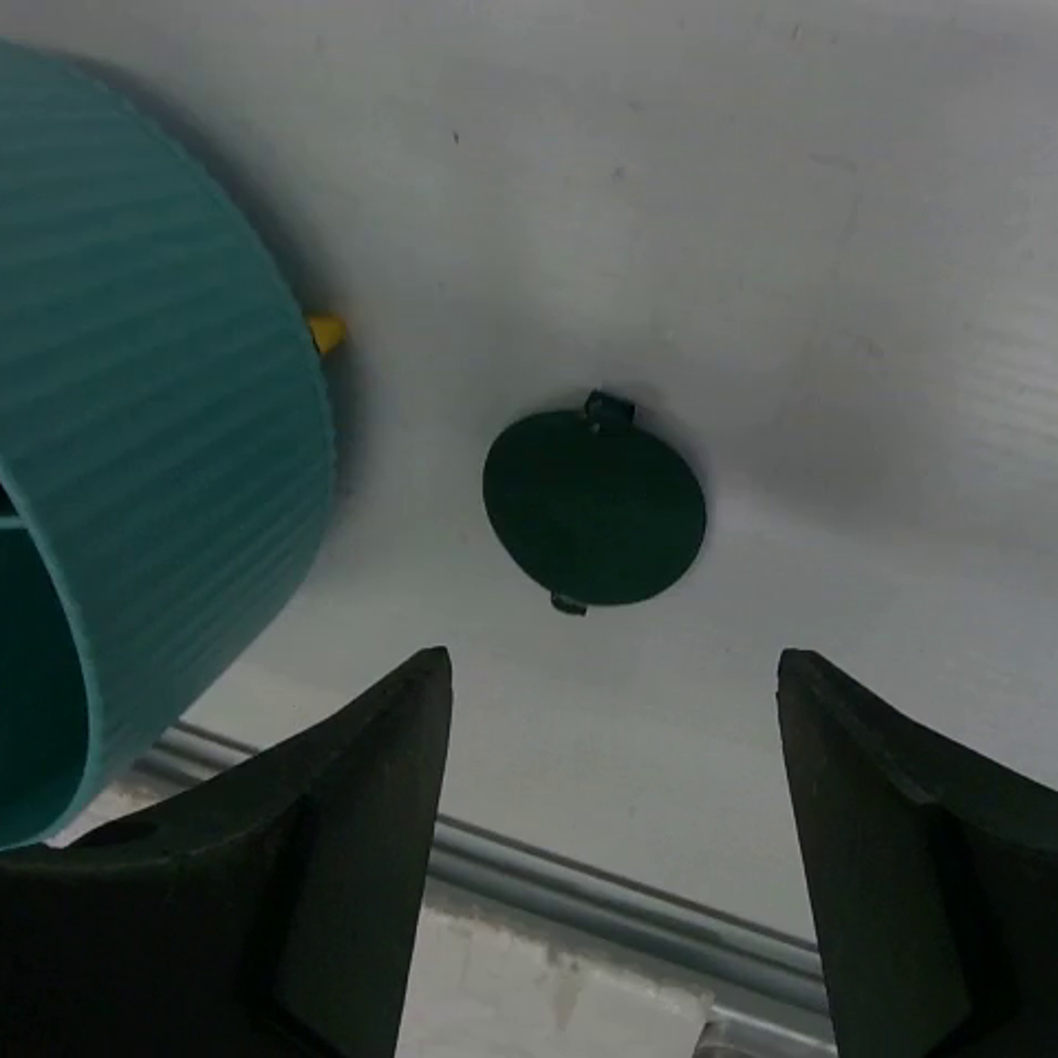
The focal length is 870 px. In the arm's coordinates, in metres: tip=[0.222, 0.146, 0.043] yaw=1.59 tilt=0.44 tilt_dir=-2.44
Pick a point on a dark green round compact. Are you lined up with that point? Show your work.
Dark green round compact: at (594, 501)
Going straight down, the gripper lands at: (682, 523)
Error right in the image ≈ -0.021 m
Error up in the image ≈ 0.003 m
Image right, in the arm's axes = (cos(yaw), sin(yaw)) = (cos(1.59), sin(1.59)) = (-0.019, 1.000)
Image up, in the arm's axes = (-sin(yaw), cos(yaw)) = (-1.000, -0.019)
Move = error right · image right + error up · image up = -0.021 · (-0.019, 1.000) + 0.003 · (-1.000, -0.019) = (-0.003, -0.021) m
Goal = tip + move = (0.222, 0.146) + (-0.003, -0.021) = (0.219, 0.125) m
Distance to move = √((-0.003)² + (-0.021)²) = 0.021 m
Lined up (within 0.02 m)? 0.021 ≥ 0.02, so no
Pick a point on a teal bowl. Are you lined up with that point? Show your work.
Teal bowl: at (104, 325)
Going straight down, the gripper lands at: (682, 523)
Error right in the image ≈ -0.079 m
Error up in the image ≈ 0.057 m
Image right, in the arm's axes = (cos(yaw), sin(yaw)) = (cos(1.59), sin(1.59)) = (-0.019, 1.000)
Image up, in the arm's axes = (-sin(yaw), cos(yaw)) = (-1.000, -0.019)
Move = error right · image right + error up · image up = -0.079 · (-0.019, 1.000) + 0.057 · (-1.000, -0.019) = (-0.055, -0.080) m
Goal = tip + move = (0.222, 0.146) + (-0.055, -0.080) = (0.167, 0.066) m
Distance to move = √((-0.055)² + (-0.080)²) = 0.097 m
Lined up (within 0.02 m)? 0.097 ≥ 0.02, so no
